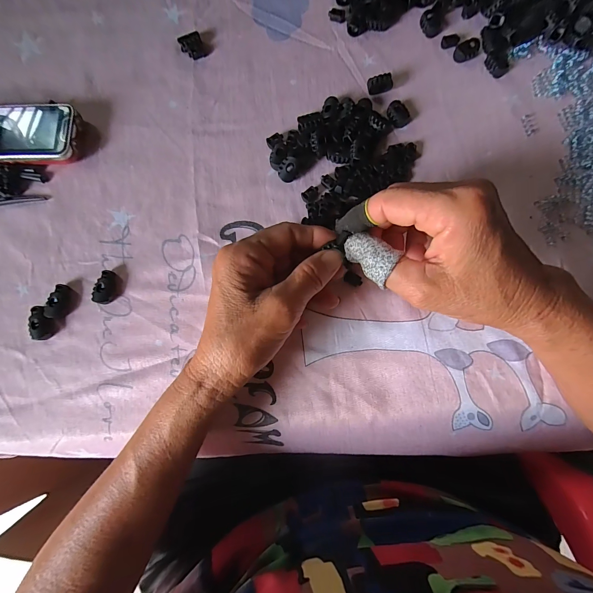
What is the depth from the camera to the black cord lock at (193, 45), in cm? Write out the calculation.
Edge pixels: (187, 33), (197, 59)
Actual size parallel to the image plane: about 2.7 cm
Apparent size = sqrt((197 - 187)^2 + (59 - 33)^2) = 28 px
Focal length: about 300 px
Depth = focal length * actual size / apparent size = 300 * 2.7 / 28 = 28.9 cm
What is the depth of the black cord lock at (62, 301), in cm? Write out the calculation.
Edge pixels: (59, 284), (59, 319)
Actual size parallel to the image plane: about 3.0 cm
Apparent size = 319 - 284 = 35 px
Depth = focal length * actual size / apparent size = 300 * 3.0 / 35 = 25.7 cm
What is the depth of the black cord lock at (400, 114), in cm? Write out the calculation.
Edge pixels: (391, 102), (405, 126)
Actual size parallel to the image plane: about 2.5 cm
Apparent size = sqrt((405 - 391)^2 + (126 - 102)^2) = 28 px
Depth = focal length * actual size / apparent size = 300 * 2.5 / 28 = 26.8 cm
